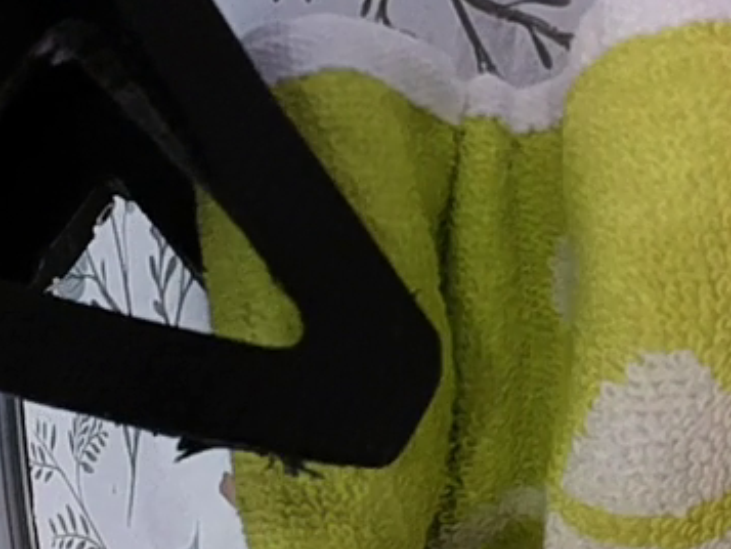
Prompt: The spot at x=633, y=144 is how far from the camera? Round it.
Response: Approximately 7 cm.

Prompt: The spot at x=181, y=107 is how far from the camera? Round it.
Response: Approximately 6 cm.

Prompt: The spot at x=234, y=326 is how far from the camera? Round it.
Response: Approximately 7 cm.

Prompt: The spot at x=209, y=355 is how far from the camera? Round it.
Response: Approximately 6 cm.

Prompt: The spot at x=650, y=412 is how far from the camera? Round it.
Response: Approximately 7 cm.

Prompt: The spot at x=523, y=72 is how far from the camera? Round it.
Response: Approximately 11 cm.

